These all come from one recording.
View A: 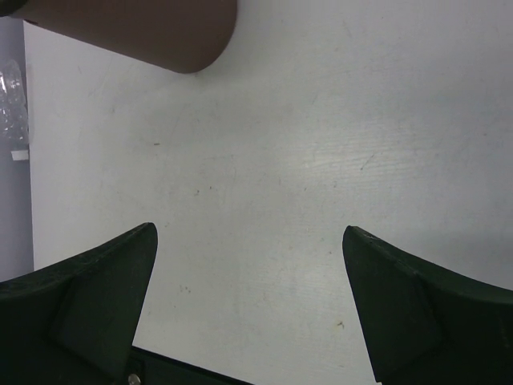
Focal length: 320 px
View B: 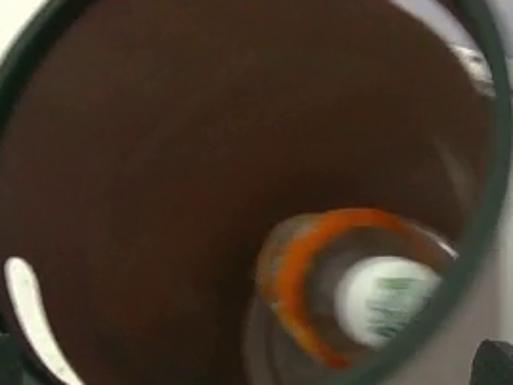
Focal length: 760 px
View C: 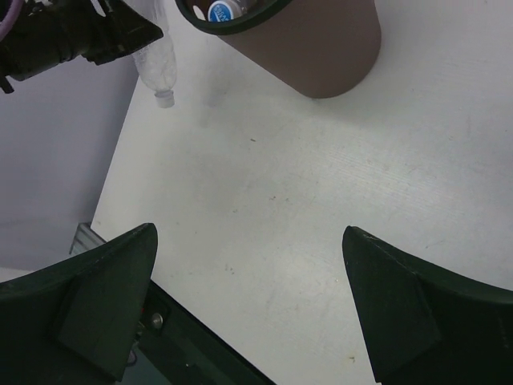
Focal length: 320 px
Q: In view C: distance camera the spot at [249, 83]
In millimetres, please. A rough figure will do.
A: About 583 millimetres.
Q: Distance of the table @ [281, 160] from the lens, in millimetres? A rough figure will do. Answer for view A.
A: About 402 millimetres.
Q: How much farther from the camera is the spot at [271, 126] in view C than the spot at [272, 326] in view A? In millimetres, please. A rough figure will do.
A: 133 millimetres.
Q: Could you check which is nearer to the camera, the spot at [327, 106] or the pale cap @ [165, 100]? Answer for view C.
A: The spot at [327, 106].
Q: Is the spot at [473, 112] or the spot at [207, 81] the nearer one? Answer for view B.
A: The spot at [473, 112].
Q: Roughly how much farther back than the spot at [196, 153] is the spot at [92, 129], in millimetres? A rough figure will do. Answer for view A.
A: About 118 millimetres.
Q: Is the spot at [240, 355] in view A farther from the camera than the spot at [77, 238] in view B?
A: Yes.
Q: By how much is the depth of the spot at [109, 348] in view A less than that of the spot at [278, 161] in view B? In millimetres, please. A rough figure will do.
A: 286 millimetres.
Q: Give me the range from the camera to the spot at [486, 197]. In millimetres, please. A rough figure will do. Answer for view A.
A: About 299 millimetres.
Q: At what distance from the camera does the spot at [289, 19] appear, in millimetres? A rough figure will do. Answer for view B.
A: About 312 millimetres.
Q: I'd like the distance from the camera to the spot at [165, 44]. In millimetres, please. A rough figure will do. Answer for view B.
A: About 317 millimetres.
